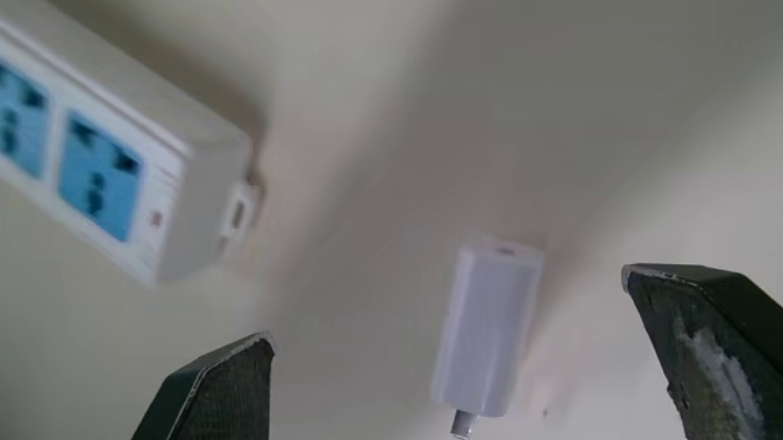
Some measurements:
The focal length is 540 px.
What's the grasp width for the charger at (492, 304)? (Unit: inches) 1.0
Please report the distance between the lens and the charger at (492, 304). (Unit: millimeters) 165
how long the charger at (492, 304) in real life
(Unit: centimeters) 7.0
